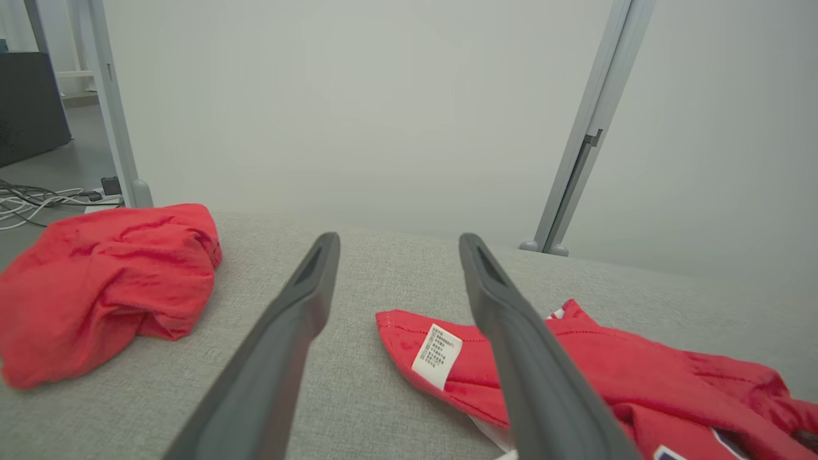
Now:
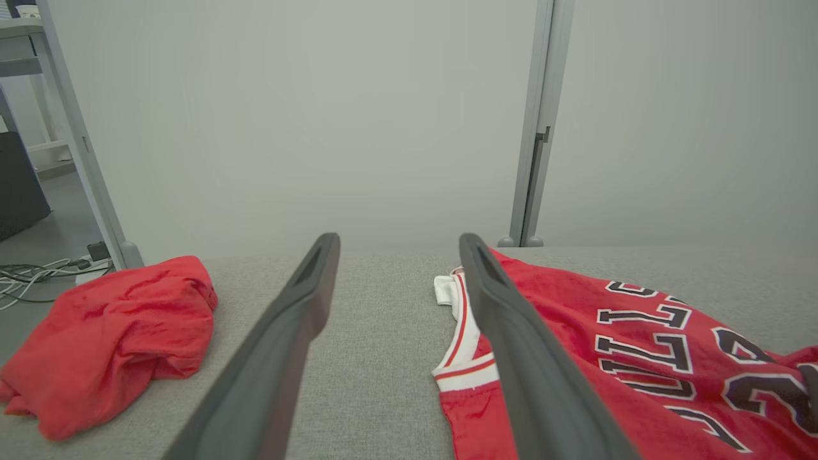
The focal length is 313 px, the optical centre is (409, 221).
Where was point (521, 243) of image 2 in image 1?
[545, 248]
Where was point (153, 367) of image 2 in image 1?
[139, 322]
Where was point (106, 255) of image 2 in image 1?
[118, 191]
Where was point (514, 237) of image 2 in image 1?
[539, 242]
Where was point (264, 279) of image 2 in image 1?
[274, 243]
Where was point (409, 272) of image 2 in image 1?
[432, 262]
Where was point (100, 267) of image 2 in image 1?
[111, 202]
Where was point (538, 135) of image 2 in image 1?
[587, 137]
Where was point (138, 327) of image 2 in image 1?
[128, 275]
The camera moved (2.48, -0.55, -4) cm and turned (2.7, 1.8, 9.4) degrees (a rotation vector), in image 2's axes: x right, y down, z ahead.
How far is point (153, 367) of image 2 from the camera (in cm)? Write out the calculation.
Same point in image 1: (139, 322)
Lens distortion: too large to triangulate
Depth by eye ≈ 24.7 cm
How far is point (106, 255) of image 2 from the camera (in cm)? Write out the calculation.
Same point in image 1: (118, 191)
Lens distortion: too large to triangulate
Depth by eye ≈ 109.4 cm
